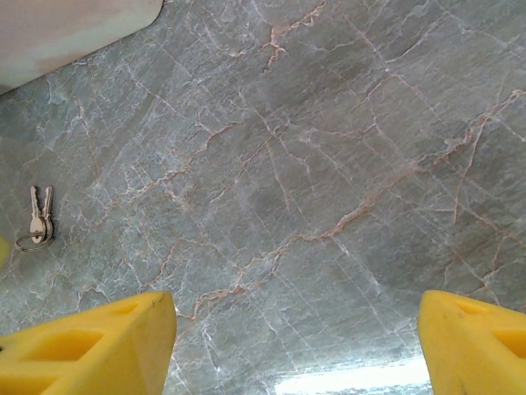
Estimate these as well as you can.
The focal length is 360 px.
how much do we shift the wrist sideways to center the fingers on the key at <37, 223>
(in cm)
14.0 centimetres left
i need the depth for the key at <37, 223>
(in cm)
19.2 centimetres
